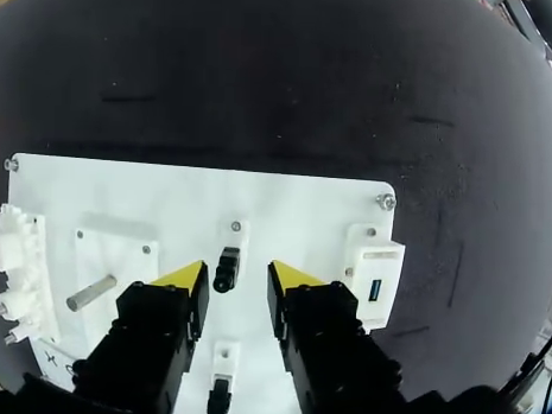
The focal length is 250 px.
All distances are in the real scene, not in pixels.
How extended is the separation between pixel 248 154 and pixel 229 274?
0.241 feet

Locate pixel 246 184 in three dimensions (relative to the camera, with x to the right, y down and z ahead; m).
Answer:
(-0.016, -0.012, 0.134)

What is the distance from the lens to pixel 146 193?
0.130m

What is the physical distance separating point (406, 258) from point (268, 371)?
0.121 meters

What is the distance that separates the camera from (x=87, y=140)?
0.131m

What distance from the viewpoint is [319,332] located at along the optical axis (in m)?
0.081

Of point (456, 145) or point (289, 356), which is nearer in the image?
point (289, 356)

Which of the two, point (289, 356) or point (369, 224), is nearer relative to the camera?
point (289, 356)

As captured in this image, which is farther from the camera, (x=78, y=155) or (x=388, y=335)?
(x=388, y=335)

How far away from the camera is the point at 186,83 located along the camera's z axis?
0.439 ft

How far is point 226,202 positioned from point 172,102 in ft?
0.230

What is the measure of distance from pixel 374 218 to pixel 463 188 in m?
0.092

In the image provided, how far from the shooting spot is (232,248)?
119mm

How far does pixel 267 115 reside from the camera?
0.140 metres

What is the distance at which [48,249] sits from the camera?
126 mm

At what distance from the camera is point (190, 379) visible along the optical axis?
144mm

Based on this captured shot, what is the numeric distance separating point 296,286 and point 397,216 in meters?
0.089

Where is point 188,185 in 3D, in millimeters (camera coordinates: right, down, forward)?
(-48, -11, 132)

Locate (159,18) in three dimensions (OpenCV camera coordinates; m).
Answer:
(-0.080, -0.132, 0.126)

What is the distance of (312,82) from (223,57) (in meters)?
0.058

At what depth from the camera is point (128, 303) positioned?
8.6 cm
